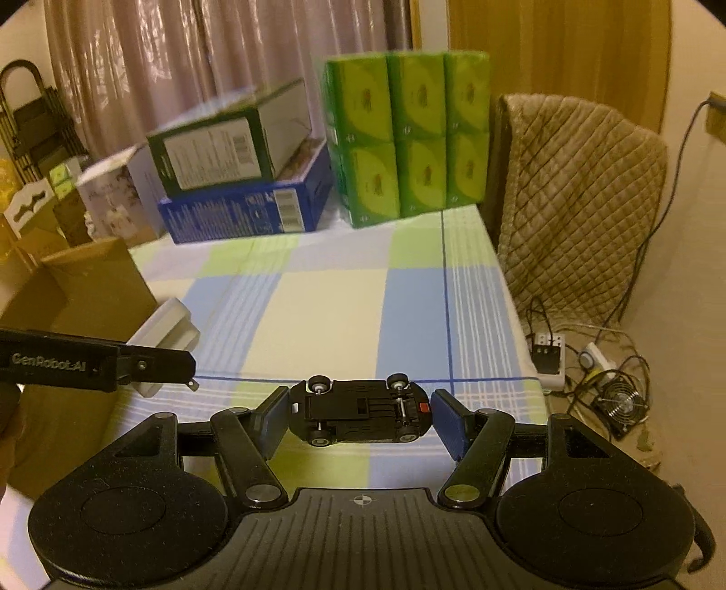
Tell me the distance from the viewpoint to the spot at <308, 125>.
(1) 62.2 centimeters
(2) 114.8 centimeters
(1)
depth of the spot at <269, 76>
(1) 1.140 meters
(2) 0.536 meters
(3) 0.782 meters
(1)
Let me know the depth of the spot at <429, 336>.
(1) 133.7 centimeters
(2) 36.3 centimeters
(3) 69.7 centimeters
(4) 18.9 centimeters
(2)
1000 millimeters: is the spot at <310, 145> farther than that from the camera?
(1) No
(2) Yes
(1)
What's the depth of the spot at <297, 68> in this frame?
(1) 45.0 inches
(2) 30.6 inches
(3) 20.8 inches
(1)
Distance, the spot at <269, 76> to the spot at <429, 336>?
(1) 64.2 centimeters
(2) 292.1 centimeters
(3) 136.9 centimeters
(3)
